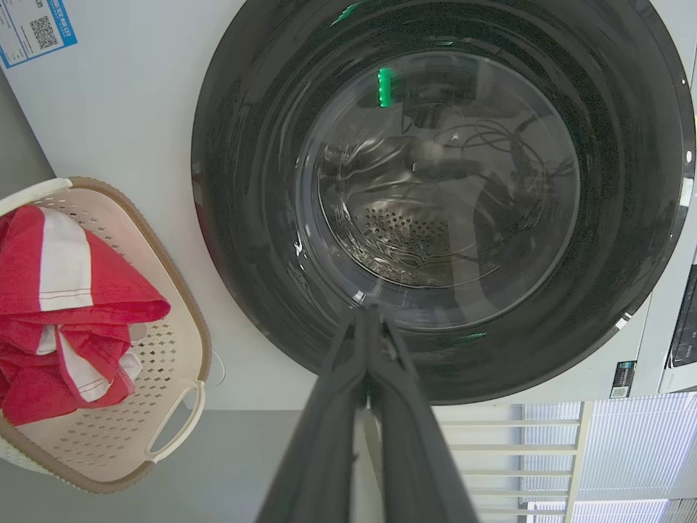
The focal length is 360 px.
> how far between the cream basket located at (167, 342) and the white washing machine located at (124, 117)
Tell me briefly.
Approximately 27 centimetres.
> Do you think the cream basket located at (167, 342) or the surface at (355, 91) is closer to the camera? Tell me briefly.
Looks like the surface at (355, 91).
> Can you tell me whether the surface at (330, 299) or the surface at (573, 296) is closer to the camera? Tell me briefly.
The surface at (573, 296) is nearer.
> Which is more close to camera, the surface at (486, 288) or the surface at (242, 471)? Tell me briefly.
The surface at (486, 288), by the look of it.
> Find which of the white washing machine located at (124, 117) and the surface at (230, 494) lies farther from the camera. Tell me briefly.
The surface at (230, 494) is more distant.
